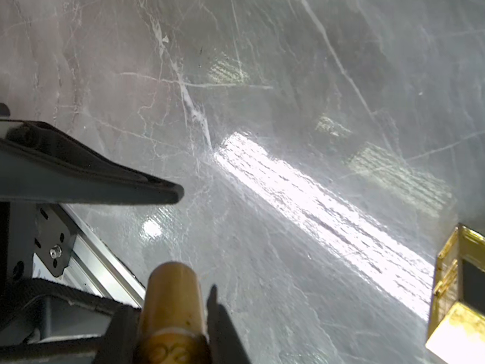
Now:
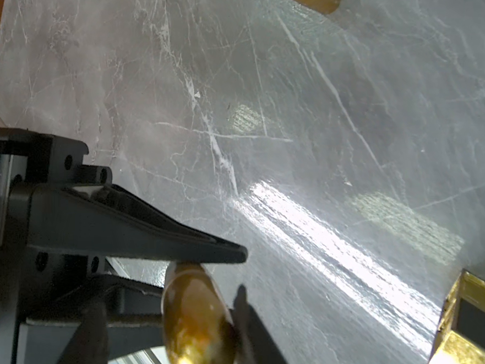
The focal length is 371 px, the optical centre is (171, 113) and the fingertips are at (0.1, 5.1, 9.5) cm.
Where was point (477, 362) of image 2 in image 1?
out of view
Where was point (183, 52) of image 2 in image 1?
out of view
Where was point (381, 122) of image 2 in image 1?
[374, 62]
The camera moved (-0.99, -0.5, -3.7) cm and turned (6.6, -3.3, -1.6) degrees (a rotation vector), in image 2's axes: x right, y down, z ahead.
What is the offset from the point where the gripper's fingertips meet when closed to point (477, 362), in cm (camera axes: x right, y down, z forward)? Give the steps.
In image 1: out of view, so can't triangulate
Depth ≈ 14.7 cm
Right of the camera ≈ 12.2 cm
Down from the camera ≈ 9.2 cm
From the fingertips = (right, down, depth) - fingertips = (12.2, 9.2, 14.7) - (0.1, 5.1, 9.5) = (12.1, 4.1, 5.2) cm
Between the fingers? no
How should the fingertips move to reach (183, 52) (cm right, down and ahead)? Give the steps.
In image 1: out of view, so can't triangulate
Depth ≈ 34.0 cm
Right of the camera ≈ 1.1 cm
Down from the camera ≈ -5.2 cm
From the fingertips = (right, down, depth) - fingertips = (1.1, -5.2, 34.0) - (0.1, 5.1, 9.5) = (1.0, -10.3, 24.5) cm
Between the fingers? no
